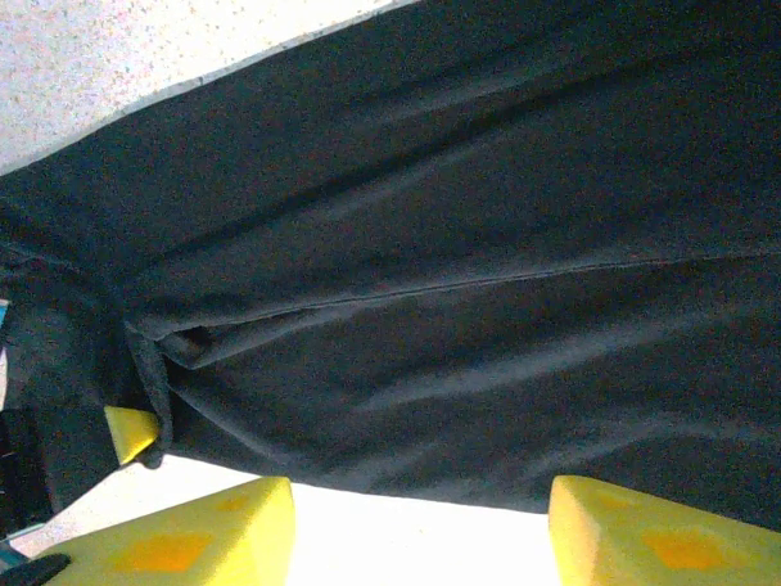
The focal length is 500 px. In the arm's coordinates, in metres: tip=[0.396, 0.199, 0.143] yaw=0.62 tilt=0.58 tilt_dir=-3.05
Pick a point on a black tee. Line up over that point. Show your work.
Black tee: pixel (450, 257)
Spot straight below the gripper: (575, 347)
Gap right in the image ≈ -0.054 m
Gap up in the image ≈ 0.035 m
Image right, in the arm's axes = (cos(yaw), sin(yaw)) = (cos(0.62), sin(0.62)) = (0.814, 0.581)
Image up, in the arm's axes = (-sin(yaw), cos(yaw)) = (-0.581, 0.814)
Move = gap right × image right + gap up × image up = -0.054 × (0.814, 0.581) + 0.035 × (-0.581, 0.814) = (-0.064, -0.003) m
New position = tip + move = (0.396, 0.199) + (-0.064, -0.003) = (0.332, 0.196) m
Distance to move = √((-0.064)² + (-0.003)²) = 0.064 m
Lined up before the move (within 0.02 m)? 0.064 ≥ 0.02, so no
